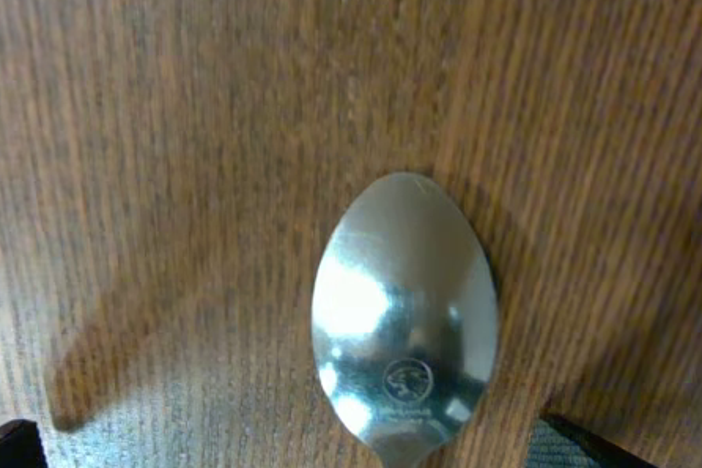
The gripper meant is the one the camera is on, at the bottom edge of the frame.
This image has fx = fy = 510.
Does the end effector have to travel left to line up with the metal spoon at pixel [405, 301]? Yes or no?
No.
